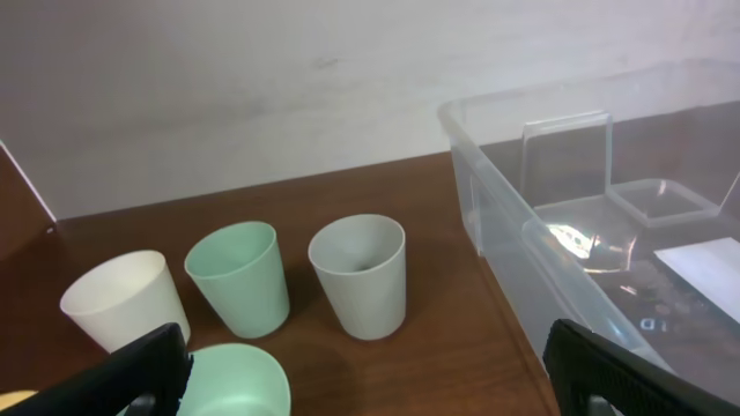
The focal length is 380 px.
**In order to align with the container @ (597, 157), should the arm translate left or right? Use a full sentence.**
For alignment with the container @ (597, 157), the direction of travel is right.

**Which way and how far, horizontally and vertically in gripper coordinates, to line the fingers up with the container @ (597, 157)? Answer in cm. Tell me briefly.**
It's 24.8 cm right and 5.7 cm down.

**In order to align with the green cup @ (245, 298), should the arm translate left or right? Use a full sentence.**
For alignment with the green cup @ (245, 298), the direction of travel is left.

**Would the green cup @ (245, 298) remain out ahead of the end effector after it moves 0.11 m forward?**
yes

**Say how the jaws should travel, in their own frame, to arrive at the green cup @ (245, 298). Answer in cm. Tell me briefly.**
Move 10.1 cm left, 12.6 cm down and 16.9 cm forward.

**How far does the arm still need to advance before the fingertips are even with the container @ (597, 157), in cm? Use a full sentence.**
The along-axis distance from the fingertips to the container @ (597, 157) works out to 32.2 cm.

